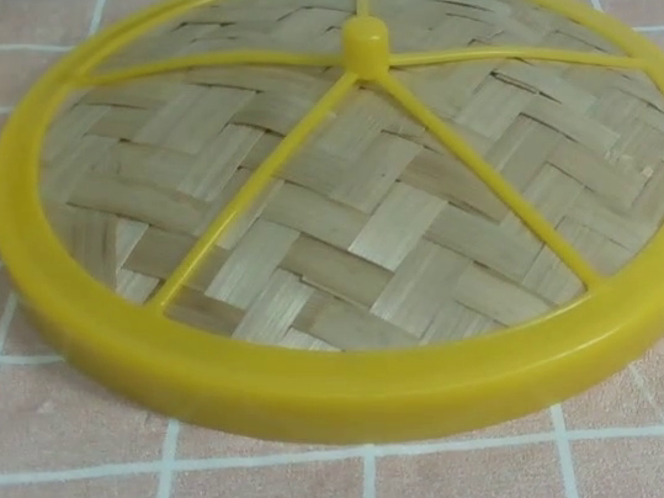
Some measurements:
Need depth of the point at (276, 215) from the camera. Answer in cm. Approximately 30.1 cm.
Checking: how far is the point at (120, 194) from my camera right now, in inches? Estimated at 12.6 in.
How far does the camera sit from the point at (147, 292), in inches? Depth: 11.5 in.
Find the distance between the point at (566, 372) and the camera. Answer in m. Roughly 0.270 m.
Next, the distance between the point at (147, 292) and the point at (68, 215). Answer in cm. roughly 4.2 cm
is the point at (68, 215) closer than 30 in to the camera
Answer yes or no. yes
